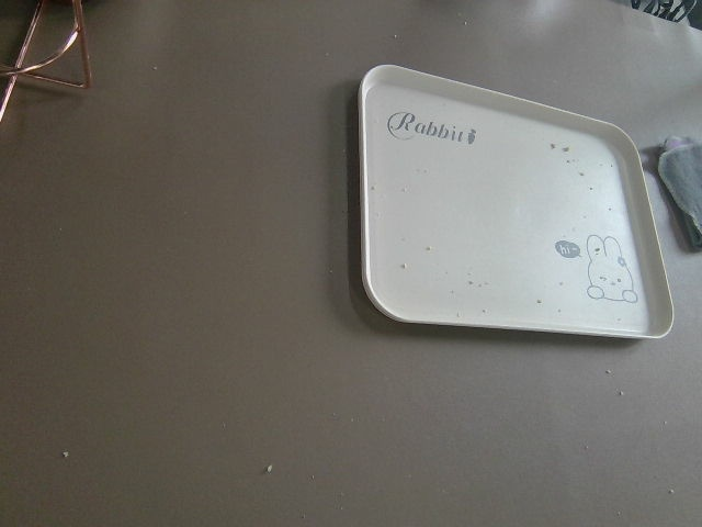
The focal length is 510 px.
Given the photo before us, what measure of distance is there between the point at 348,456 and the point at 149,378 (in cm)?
13.3

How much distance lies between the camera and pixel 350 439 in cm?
33.3

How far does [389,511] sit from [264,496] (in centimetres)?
8.3

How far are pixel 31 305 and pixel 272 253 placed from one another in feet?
0.480

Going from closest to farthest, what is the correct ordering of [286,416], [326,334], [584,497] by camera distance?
[286,416] → [326,334] → [584,497]

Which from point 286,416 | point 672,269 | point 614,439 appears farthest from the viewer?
point 672,269

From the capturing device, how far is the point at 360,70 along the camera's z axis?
1.424ft

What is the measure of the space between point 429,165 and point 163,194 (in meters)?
0.213

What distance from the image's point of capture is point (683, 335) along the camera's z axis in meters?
0.479

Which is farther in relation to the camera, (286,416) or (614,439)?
(614,439)

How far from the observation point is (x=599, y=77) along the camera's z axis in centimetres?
55.7

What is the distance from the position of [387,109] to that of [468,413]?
9.94 inches

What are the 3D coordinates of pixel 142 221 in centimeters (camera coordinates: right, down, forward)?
(-13.4, -2.9, 32.8)

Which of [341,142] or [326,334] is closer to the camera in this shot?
[326,334]

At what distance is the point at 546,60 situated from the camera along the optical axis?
1.746 ft

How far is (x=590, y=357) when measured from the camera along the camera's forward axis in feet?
1.408

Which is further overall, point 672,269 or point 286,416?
point 672,269

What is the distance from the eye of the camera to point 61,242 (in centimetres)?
30.6

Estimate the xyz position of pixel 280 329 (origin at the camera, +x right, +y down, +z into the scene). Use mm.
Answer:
(-47, 42, 339)

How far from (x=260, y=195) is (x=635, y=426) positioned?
1.175 feet

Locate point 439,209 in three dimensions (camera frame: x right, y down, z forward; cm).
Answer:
(7.2, -4.7, 41.8)

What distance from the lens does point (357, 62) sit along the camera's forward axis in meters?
0.436

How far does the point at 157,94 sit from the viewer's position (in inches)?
14.12
